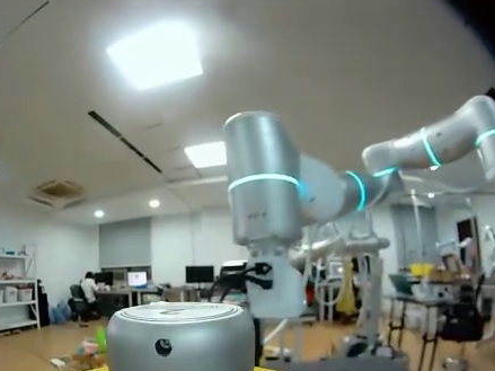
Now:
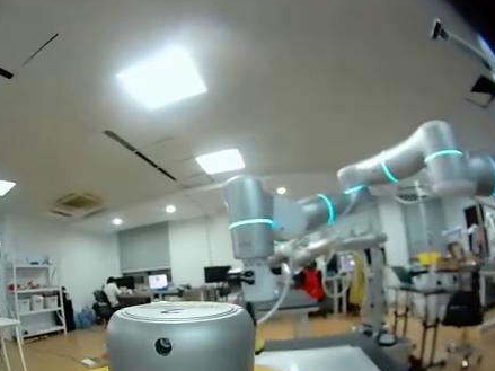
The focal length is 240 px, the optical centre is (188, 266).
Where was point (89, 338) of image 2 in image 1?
[63, 335]
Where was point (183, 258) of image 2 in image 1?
[164, 256]
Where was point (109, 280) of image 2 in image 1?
[88, 275]
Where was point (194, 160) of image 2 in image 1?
[182, 151]
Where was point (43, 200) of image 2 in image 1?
[23, 186]
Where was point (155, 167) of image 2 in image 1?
[140, 156]
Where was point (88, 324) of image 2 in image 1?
[63, 319]
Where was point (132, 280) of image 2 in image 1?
[111, 276]
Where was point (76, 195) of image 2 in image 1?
[56, 183]
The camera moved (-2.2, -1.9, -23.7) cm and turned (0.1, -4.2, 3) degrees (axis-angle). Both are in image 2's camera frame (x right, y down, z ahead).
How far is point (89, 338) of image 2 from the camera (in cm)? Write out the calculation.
Same point in image 1: (63, 335)
Lens distortion: too large to triangulate
Depth ≈ 395.3 cm
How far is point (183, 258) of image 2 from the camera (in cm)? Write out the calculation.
Same point in image 1: (164, 256)
Lens distortion: small
With the camera's turn undone = (164, 256) rotated by (-0.1, 4.2, -3) degrees = (181, 257)
Disparity in x = 181 - 183 = -2 px, too small to triangulate
Depth ≈ 536.8 cm
